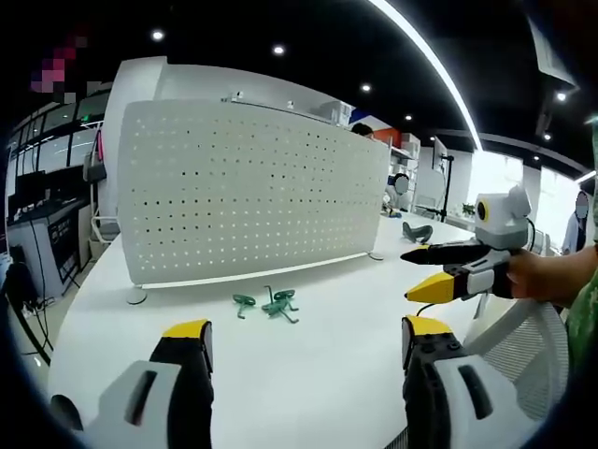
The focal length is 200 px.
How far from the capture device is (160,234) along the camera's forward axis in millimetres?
303

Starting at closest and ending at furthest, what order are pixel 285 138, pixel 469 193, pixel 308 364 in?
1. pixel 308 364
2. pixel 285 138
3. pixel 469 193

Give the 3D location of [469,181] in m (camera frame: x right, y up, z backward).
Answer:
(4.348, 1.261, -3.727)

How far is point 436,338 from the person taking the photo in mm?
76

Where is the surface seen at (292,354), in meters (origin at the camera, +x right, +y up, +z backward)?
(-0.016, -0.180, -0.243)

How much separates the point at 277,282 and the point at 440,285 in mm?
350

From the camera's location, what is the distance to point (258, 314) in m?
0.319

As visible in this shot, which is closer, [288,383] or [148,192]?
[288,383]

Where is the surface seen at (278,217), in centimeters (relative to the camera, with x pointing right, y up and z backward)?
(-5.6, 2.5, -43.4)

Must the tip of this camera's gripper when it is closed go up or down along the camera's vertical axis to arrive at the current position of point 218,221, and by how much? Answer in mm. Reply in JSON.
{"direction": "up", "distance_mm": 66}

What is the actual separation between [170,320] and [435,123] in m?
5.455

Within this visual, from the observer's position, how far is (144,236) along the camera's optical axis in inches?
11.19

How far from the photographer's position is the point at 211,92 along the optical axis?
202.6 cm

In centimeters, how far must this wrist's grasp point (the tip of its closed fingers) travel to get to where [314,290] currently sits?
30.7

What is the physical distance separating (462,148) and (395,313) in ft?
19.159

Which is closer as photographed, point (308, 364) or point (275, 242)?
point (308, 364)

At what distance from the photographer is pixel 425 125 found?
148.28 inches

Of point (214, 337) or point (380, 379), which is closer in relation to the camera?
point (380, 379)

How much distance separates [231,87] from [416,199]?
14.986 feet

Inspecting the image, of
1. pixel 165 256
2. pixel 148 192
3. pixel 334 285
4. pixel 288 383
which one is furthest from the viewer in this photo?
pixel 334 285

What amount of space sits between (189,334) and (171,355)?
0.020 meters

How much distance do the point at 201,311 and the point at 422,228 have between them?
98.0cm

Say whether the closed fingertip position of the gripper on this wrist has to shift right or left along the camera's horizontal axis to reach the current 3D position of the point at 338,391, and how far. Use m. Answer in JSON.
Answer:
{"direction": "right", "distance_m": 0.046}

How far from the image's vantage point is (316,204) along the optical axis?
47.9 centimetres

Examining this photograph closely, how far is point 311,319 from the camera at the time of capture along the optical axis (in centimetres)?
32.5

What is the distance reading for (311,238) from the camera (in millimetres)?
501

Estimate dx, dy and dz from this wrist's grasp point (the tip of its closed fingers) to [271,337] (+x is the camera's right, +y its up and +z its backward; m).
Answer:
(-0.049, -0.117, -0.147)
